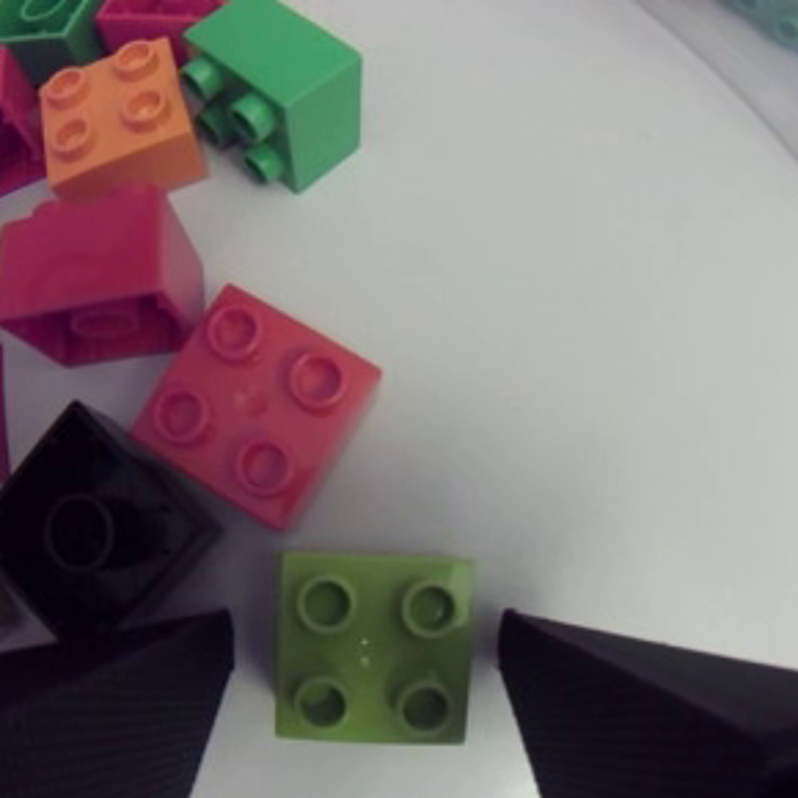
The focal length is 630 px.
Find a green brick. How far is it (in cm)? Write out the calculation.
Pixel: (378, 642)
Endpoints: (276, 648), (471, 648)
Size in the image = 471 - 276 = 195 px
True size: about 3.1 cm
Depth = focal length * true size / size in the image = 630 * 3.1 / 195 = 10.0 cm
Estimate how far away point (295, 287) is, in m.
0.12
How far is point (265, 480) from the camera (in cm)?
9.8
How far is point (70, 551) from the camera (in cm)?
9.6
